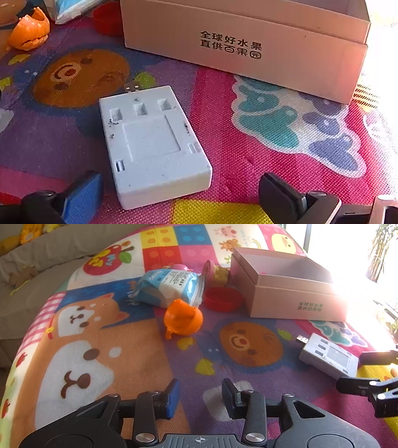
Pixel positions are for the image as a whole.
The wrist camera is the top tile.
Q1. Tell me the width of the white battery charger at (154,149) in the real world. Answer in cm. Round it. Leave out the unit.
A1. 5

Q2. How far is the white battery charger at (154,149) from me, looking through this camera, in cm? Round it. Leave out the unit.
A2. 16

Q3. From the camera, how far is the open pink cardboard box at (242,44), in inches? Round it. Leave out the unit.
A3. 9

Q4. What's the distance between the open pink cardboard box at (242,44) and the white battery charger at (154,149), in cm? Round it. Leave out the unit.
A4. 11

